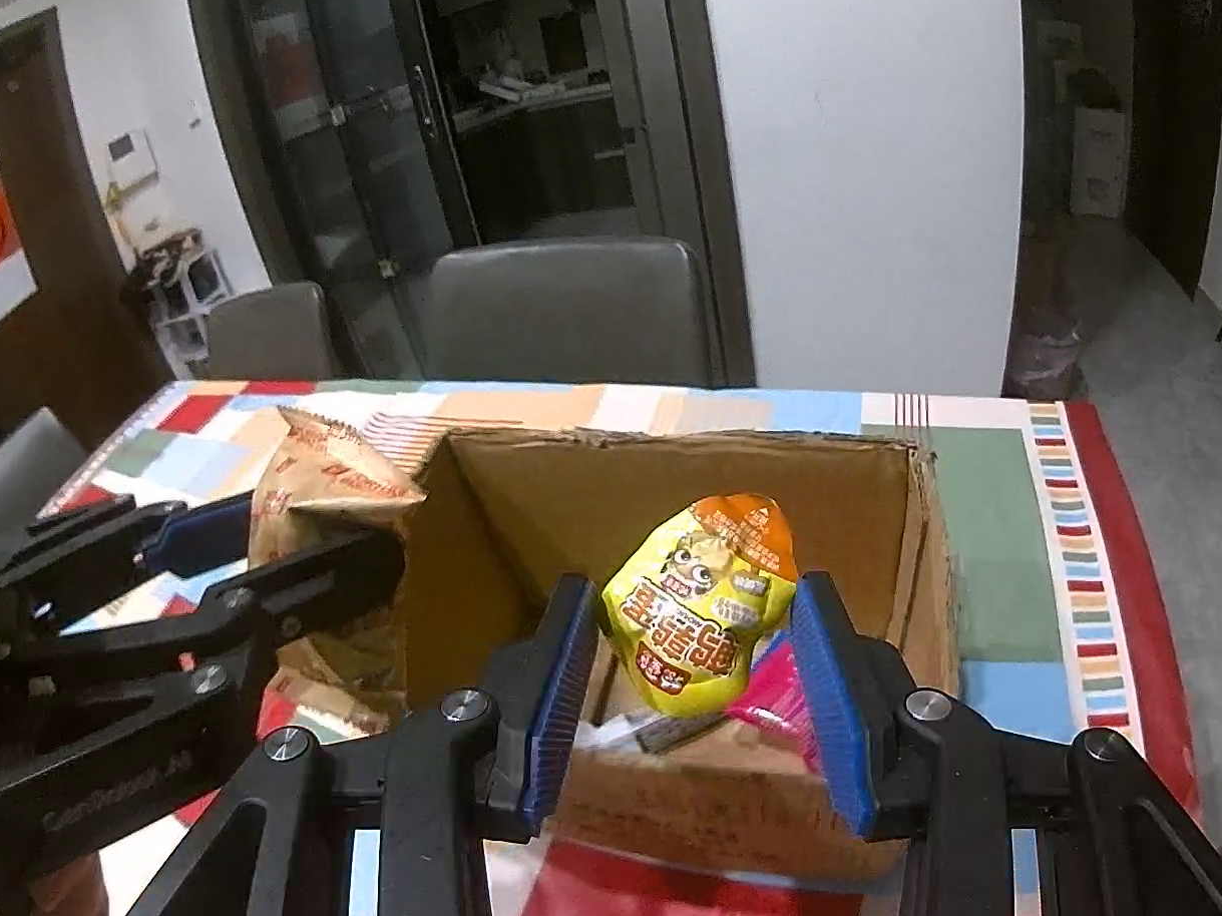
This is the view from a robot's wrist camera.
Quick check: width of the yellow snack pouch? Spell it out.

Thirty-one millimetres

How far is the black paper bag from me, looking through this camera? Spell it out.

No black paper bag in view

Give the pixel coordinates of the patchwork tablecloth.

column 1006, row 564

